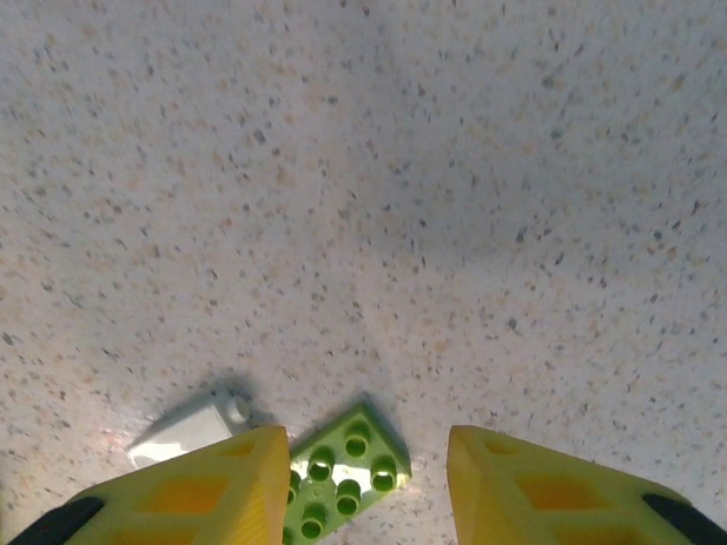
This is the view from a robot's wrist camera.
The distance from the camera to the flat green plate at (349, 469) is 16 cm.
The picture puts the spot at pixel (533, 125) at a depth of 16 cm.
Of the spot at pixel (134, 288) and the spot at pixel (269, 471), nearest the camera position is the spot at pixel (269, 471).
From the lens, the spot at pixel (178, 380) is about 17 cm away.
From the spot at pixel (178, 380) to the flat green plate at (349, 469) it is 7 cm.
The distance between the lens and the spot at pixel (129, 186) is 17 cm.
